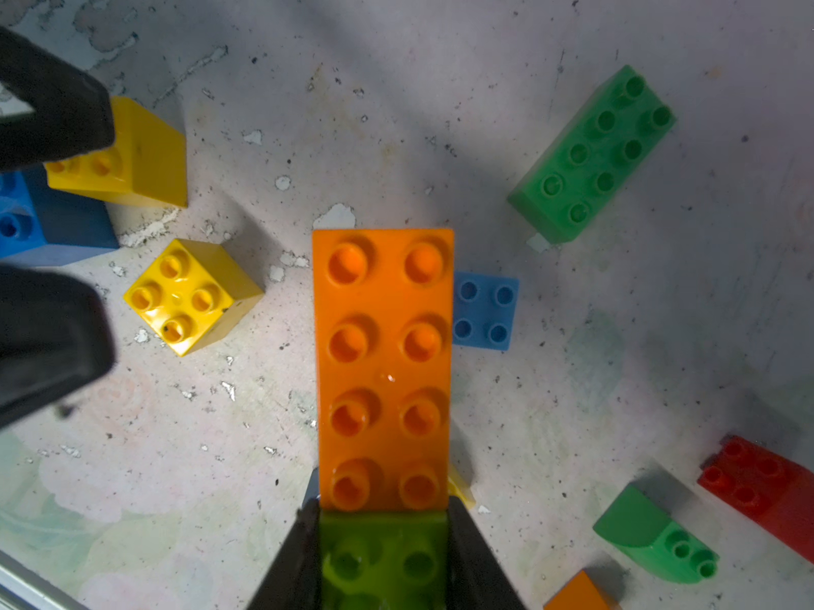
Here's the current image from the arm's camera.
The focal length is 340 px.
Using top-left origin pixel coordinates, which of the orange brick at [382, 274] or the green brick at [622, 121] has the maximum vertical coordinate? the orange brick
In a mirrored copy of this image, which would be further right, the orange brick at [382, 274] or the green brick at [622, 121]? the orange brick
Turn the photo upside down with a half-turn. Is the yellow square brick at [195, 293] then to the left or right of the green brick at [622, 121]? right
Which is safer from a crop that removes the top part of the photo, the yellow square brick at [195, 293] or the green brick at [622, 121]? the yellow square brick
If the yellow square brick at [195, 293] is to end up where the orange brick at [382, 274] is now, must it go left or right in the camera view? right
